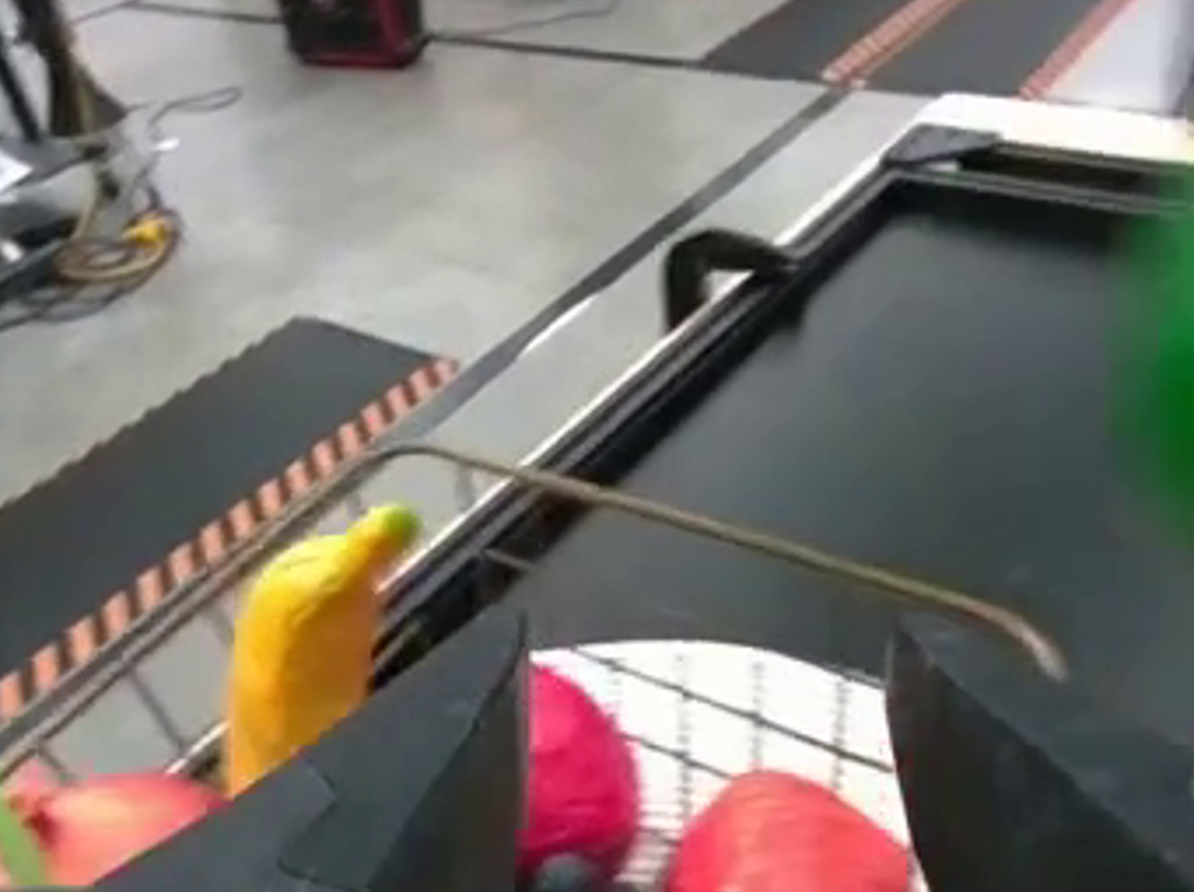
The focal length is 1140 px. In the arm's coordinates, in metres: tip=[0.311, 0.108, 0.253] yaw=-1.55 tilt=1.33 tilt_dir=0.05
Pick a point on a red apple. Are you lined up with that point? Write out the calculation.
Red apple: pixel (113, 816)
Spot straight below the gripper: below the image
Offset right in the image ≈ -0.127 m
Offset up in the image ≈ 0.078 m
Image right, in the arm's axes = (cos(yaw), sin(yaw)) = (cos(-1.55), sin(-1.55)) = (0.021, -1.000)
Image up, in the arm's axes = (-sin(yaw), cos(yaw)) = (1.000, 0.021)
Move = offset right × image right + offset up × image up = -0.127 × (0.021, -1.000) + 0.078 × (1.000, 0.021) = (0.075, 0.129) m
Target = tip + move = (0.311, 0.108) + (0.075, 0.129) = (0.386, 0.237) m
Distance to move = √(0.075² + 0.129²) = 0.149 m
Lined up (within 0.02 m)? 0.149 ≥ 0.02, so no
